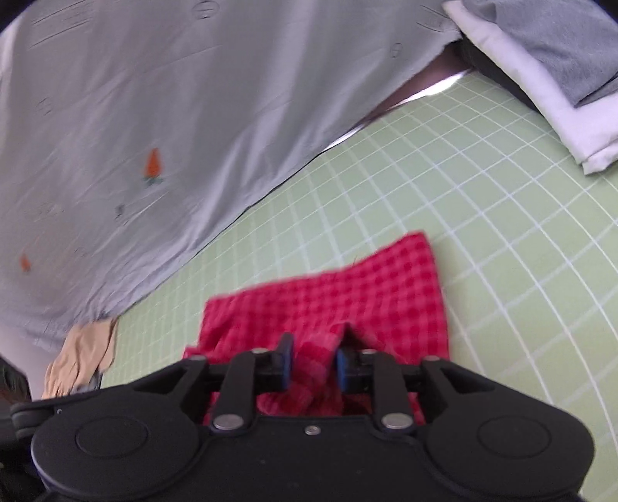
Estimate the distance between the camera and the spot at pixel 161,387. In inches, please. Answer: about 2.8 inches
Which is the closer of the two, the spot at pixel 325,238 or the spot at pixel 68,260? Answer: the spot at pixel 325,238
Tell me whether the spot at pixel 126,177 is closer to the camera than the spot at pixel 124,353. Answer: yes
